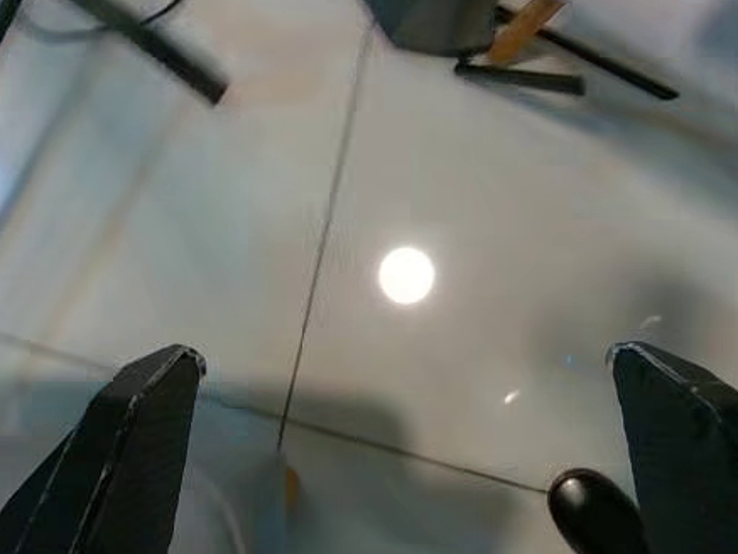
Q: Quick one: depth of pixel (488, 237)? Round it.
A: 27 in.
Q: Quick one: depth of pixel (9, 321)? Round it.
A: 32 in.
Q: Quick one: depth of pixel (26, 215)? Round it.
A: 33 in.
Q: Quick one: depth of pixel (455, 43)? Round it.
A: 27 in.
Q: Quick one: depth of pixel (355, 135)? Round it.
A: 29 in.
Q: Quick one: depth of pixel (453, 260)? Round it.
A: 28 in.
